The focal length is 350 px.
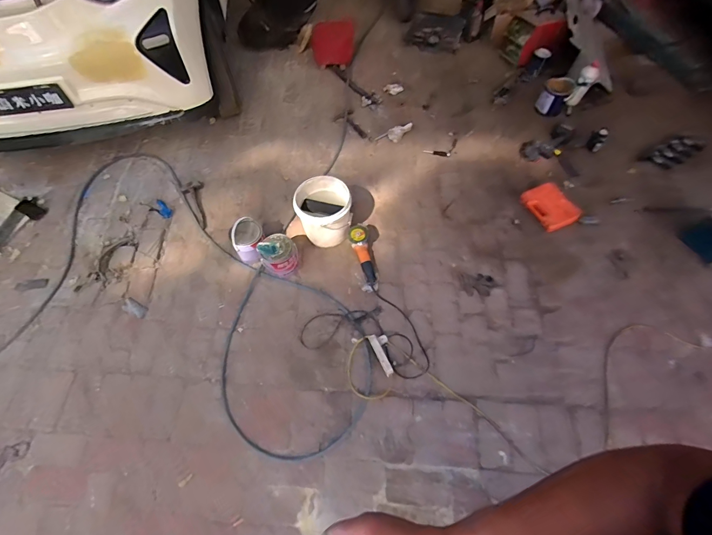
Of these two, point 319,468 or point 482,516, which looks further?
point 319,468

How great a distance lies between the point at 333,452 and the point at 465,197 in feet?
4.49

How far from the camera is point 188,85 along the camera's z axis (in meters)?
1.66

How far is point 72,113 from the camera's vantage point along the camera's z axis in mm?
1621

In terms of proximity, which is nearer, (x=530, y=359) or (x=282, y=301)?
(x=530, y=359)

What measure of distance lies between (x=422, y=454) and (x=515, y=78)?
2.34 metres

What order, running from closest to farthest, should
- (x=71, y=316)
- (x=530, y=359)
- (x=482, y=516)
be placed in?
(x=482, y=516)
(x=530, y=359)
(x=71, y=316)

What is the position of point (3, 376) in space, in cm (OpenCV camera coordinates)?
(-149.3, 46.3, 147.2)

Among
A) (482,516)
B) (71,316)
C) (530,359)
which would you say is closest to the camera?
(482,516)

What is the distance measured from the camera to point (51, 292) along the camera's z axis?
1663 mm

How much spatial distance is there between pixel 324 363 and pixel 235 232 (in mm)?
702

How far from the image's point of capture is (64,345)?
1524 millimetres

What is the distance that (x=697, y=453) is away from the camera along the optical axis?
1.167ft

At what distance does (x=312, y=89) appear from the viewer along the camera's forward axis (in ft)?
7.33

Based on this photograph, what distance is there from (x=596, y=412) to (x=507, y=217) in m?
0.93

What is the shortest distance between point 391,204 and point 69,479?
1762 mm

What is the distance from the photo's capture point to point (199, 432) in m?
1.35

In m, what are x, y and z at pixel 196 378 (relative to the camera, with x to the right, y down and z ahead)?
(-0.655, 0.454, 1.438)

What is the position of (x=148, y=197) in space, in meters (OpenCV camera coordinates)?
(-1.121, -0.377, 1.896)

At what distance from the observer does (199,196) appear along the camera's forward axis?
6.241 ft

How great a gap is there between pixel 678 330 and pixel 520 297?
2.066ft

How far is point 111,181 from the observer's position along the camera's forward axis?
194.5 centimetres

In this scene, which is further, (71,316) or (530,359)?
(71,316)
